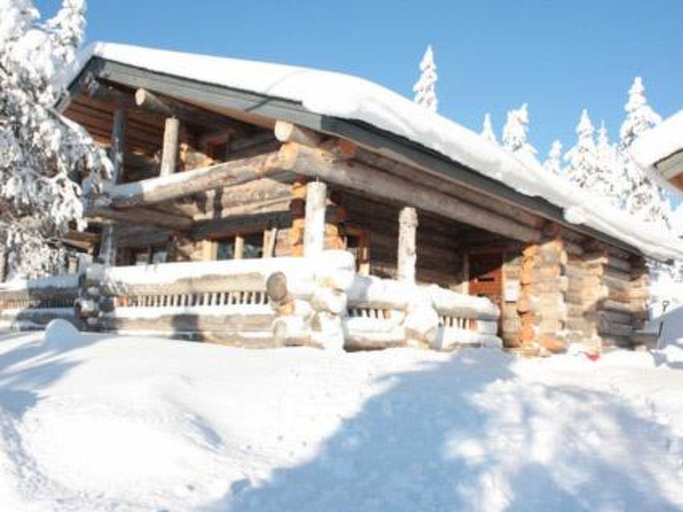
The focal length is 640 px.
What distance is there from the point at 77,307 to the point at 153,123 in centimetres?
417

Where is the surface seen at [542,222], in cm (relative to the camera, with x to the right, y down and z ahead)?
(388, -65, 1246)

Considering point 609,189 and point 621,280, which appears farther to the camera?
point 609,189

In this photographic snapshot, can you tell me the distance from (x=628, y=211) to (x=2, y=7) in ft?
88.3

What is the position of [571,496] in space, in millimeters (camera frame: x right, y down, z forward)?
(1185, 1236, 3318)

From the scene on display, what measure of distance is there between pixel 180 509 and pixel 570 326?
39.8ft

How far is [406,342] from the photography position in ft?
28.7

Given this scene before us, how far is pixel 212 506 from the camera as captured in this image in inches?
113

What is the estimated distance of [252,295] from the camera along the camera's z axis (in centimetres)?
863

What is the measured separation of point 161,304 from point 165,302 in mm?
538

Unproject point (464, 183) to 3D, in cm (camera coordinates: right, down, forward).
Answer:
(183, -108, 959)

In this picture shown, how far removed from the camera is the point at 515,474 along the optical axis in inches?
140

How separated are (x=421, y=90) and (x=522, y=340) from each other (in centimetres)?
2923

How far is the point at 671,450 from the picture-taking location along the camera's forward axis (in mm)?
4000

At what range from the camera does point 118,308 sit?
10.6 metres

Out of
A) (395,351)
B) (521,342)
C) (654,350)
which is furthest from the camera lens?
(654,350)

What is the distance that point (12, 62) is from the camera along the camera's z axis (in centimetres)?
961

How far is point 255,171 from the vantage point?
8.52 m

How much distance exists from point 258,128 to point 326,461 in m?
9.28

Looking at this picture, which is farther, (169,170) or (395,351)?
(169,170)

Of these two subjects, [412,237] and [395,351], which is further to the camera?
[412,237]

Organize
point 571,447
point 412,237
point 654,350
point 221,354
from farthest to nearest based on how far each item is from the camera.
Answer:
1. point 654,350
2. point 412,237
3. point 221,354
4. point 571,447

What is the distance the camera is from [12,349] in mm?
6590
